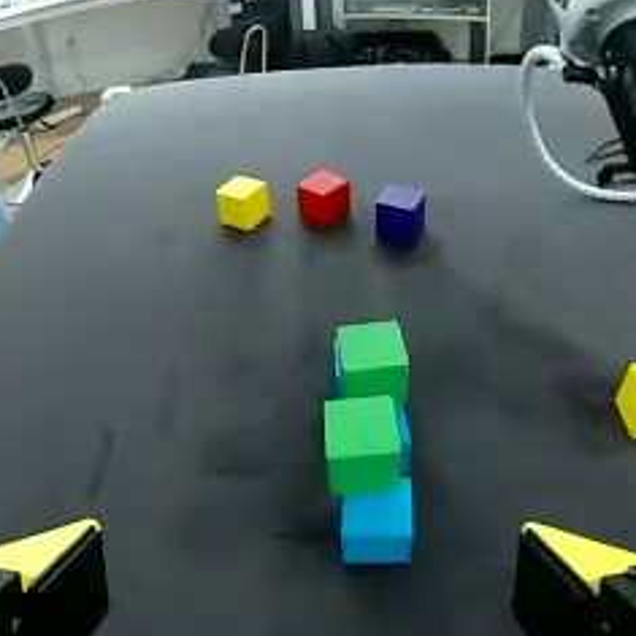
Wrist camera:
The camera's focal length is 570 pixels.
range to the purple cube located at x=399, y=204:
0.410 meters
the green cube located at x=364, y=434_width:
0.030 meters
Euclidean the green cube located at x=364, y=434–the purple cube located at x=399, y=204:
0.227 meters
